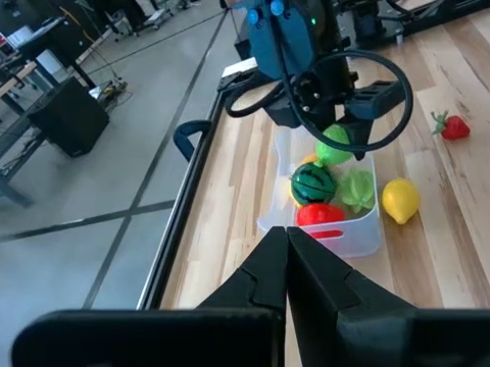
Q1. In this picture, how far from the camera is the watermelon at (311, 179)? Use centimetres.
A1. 41.5 centimeters

Q2. How much left-right adjustment before the fingers are lined up with the watermelon at (311, 179)? Use centimetres.
A2. Right: 5.2 centimeters

Q3. Is the fingertip distance to the container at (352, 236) shorter than 70 centimeters? True or false?
A3. True

